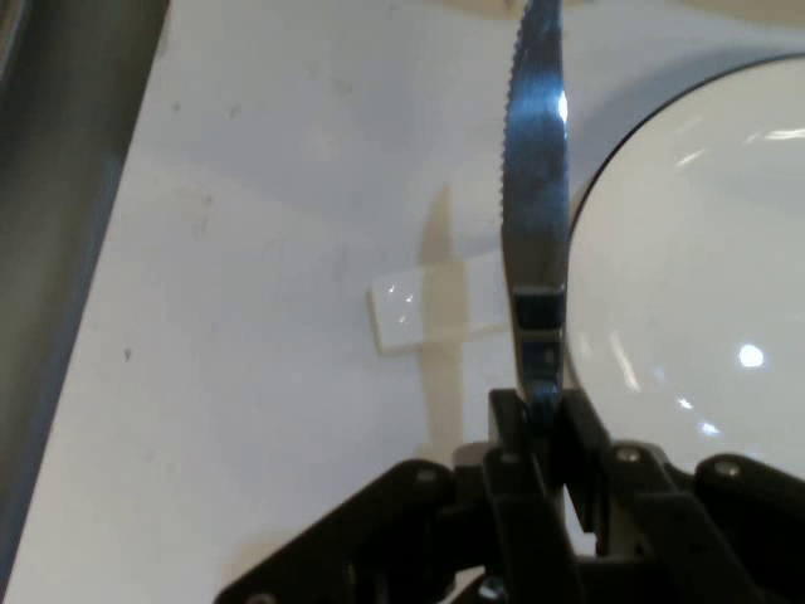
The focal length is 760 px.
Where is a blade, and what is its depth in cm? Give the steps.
Location: (535, 229)
Opposite edges: (503, 208), (567, 208)
Size in pixels = 567 − 503 = 64 px
Physical size ≈ 1.3 cm
Depth = focal length × physical size / size in pixels = 760 × 1.3 / 64 = 15.4 cm
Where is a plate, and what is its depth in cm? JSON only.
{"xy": [686, 286], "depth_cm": 30.4}
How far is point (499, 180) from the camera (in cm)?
33.0
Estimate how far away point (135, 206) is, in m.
0.35
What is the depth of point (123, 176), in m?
0.35
